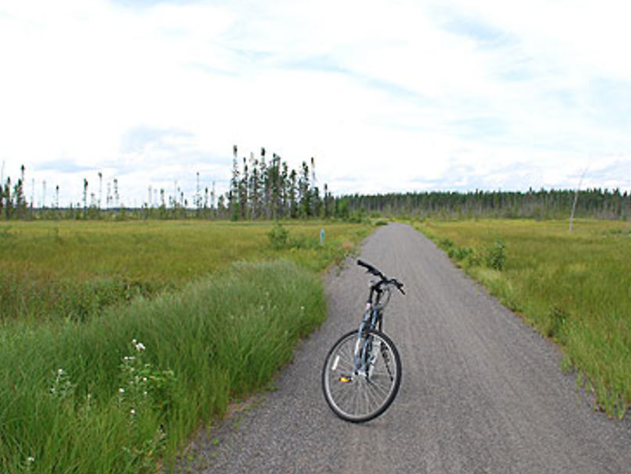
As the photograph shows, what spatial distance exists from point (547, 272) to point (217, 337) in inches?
437

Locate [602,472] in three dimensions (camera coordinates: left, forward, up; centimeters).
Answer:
(-226, 321, -186)

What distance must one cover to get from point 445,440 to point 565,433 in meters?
1.17

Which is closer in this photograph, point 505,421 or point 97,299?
point 505,421

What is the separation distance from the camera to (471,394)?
4.75 metres

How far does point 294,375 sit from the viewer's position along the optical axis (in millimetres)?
5384

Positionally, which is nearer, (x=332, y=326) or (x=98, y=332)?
(x=98, y=332)

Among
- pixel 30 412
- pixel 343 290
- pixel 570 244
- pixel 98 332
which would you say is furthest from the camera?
pixel 570 244

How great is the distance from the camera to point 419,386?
199 inches

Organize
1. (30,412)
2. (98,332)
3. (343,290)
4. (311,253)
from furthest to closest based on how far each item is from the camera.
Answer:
(311,253) > (343,290) > (98,332) > (30,412)

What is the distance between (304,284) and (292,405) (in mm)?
4927

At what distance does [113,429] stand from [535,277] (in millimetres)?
11593

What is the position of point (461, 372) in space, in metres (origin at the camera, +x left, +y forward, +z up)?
(-1.91, 5.46, -1.78)

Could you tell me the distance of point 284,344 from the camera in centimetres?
592

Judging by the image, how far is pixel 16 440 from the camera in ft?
10.00

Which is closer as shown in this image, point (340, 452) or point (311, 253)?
point (340, 452)

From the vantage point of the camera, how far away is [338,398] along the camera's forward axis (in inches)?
179

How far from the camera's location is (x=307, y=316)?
7658mm

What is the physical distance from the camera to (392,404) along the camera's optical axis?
4573 mm

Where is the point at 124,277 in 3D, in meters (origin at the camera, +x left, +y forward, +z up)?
(5.60, 12.93, -1.21)

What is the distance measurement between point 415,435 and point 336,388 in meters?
1.10

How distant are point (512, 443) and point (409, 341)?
11.0 ft

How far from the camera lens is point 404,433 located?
12.9 ft
